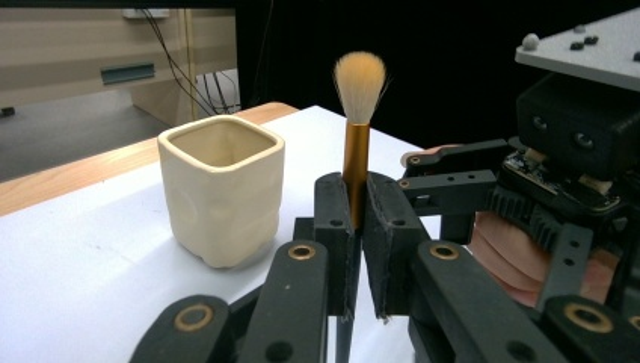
larger camera distance the surface at (227, 79) or the surface at (557, 268) ... The surface at (227, 79)
larger camera distance the surface at (248, 105) or the surface at (559, 206) ... The surface at (248, 105)
larger camera distance the surface at (58, 338) or the surface at (46, 192) ... The surface at (46, 192)
